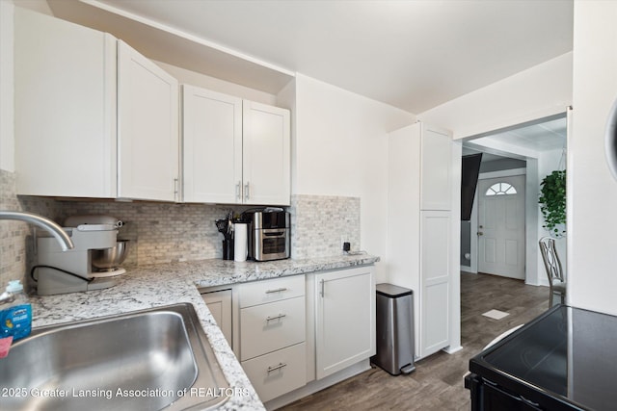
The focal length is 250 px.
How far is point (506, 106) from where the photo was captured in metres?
2.12

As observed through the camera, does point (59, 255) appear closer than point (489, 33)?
Yes

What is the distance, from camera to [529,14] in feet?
4.73

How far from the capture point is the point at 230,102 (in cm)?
185

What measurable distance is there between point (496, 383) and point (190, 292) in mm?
1127

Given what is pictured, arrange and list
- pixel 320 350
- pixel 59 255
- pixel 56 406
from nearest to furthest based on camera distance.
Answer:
pixel 56 406 → pixel 59 255 → pixel 320 350

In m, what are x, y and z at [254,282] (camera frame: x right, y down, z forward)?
(-0.34, 0.48, 1.54)

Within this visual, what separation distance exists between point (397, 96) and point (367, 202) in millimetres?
1118

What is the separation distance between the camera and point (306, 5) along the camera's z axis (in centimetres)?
140

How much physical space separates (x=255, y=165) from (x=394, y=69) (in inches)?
55.0

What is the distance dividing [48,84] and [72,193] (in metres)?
0.52

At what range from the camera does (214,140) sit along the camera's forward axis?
1.79m

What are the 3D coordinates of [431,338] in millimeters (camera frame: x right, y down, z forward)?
(1150, 1245, 2297)

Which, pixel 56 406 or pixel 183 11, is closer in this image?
pixel 56 406

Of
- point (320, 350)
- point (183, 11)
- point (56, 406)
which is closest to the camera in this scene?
point (56, 406)

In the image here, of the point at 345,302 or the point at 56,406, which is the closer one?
the point at 56,406

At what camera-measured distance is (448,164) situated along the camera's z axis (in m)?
2.46

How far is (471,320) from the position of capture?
319 cm

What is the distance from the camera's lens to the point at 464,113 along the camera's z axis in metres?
2.43

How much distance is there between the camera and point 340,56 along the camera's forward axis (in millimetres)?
1872

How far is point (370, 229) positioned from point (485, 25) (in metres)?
1.74

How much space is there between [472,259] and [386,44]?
5.70 meters

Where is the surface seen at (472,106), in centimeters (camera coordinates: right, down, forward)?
(158, -96, 236)
